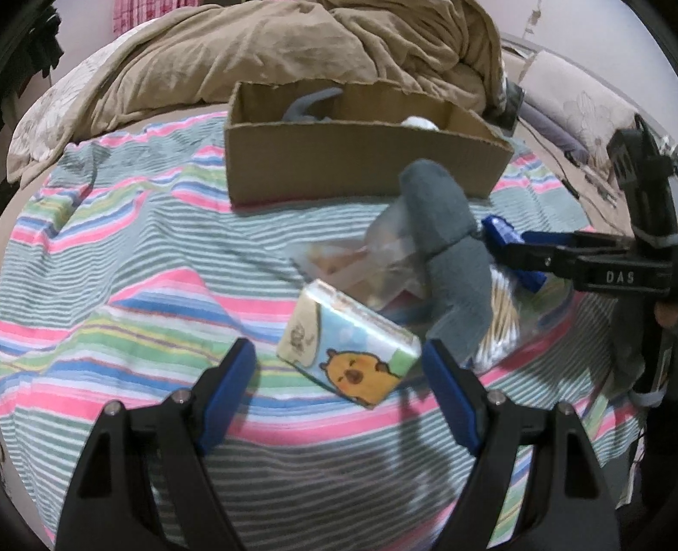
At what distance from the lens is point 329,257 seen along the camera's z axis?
146 millimetres

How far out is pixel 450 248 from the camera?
127 mm

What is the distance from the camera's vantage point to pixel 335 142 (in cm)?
15.6

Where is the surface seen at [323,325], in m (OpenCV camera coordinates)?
(-0.007, 0.023, 0.119)

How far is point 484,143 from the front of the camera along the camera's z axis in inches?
6.90

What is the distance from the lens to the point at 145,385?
8.2 centimetres

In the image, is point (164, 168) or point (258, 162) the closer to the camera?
point (258, 162)

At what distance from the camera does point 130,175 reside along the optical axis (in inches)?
8.33

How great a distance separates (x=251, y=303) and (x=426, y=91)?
0.551m

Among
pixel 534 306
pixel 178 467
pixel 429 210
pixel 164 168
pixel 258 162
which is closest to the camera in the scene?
pixel 178 467

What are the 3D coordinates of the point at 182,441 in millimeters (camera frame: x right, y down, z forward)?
(-42, 44, 51)

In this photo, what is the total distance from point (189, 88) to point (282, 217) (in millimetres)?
392

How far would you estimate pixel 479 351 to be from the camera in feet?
0.509

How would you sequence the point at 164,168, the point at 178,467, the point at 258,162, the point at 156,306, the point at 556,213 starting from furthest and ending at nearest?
the point at 556,213, the point at 164,168, the point at 258,162, the point at 156,306, the point at 178,467

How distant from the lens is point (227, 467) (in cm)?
7.2

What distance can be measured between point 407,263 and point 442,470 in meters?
0.125

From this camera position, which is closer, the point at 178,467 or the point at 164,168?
the point at 178,467

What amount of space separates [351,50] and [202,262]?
1.552 ft

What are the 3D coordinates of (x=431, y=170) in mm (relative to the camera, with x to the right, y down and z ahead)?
(52, -59, 134)

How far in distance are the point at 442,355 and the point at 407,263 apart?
2.25 inches

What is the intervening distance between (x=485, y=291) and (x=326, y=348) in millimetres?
89

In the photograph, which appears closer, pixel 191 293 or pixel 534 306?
pixel 191 293

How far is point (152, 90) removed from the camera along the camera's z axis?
11.47 inches
